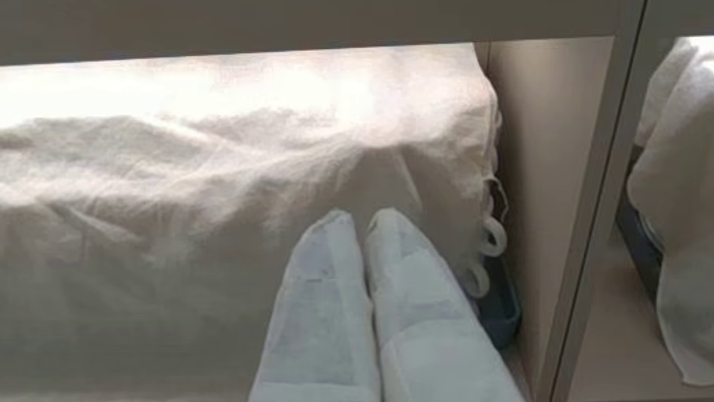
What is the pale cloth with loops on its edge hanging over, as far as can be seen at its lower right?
It hangs over a dark blue-grey tray or bin.
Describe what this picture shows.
Two white-wrapped gripper fingers reach toward a pale cloth with loops along its edge, hanging in a lit shelf compartment, with another draped cloth in the compartment to the right.
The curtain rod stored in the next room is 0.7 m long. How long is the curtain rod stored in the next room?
0.7 m
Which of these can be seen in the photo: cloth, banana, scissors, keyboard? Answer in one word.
Cloth
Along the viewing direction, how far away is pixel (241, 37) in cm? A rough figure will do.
It's 59cm away.
